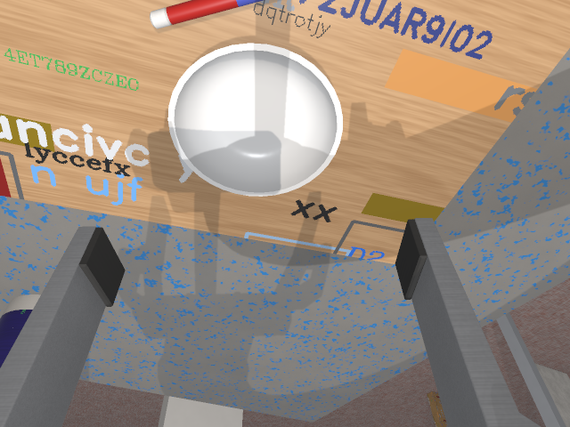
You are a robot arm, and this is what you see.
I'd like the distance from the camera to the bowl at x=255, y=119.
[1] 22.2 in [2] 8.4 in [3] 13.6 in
2
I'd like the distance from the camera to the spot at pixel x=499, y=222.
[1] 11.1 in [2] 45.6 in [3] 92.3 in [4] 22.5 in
1
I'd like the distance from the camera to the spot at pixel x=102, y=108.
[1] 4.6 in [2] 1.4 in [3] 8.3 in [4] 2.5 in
3
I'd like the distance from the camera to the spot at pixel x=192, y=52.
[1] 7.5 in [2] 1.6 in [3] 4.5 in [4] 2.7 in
1
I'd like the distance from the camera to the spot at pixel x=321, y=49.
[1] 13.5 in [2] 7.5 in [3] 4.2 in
2
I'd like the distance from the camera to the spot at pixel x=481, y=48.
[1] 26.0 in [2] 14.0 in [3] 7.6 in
3
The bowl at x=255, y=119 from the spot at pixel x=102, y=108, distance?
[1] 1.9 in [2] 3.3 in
2
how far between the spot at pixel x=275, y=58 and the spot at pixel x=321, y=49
1.0 in.
